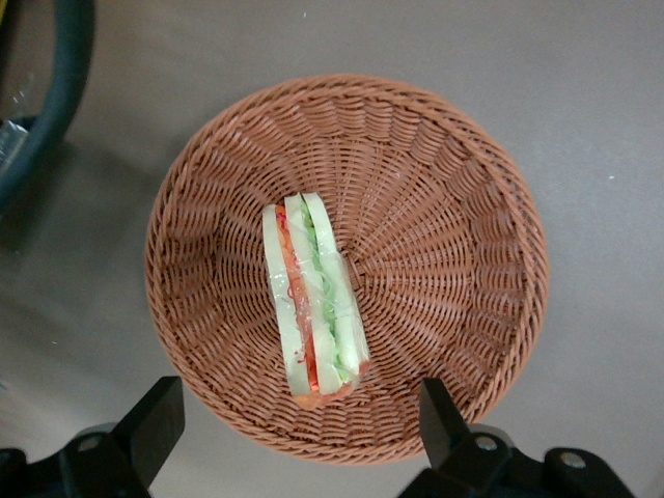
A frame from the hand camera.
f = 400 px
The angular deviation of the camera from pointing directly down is 13 degrees.
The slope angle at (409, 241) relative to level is 2 degrees.
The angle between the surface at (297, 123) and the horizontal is 60 degrees.
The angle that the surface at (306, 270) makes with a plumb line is 44 degrees.
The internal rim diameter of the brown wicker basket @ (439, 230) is 0.273 m.
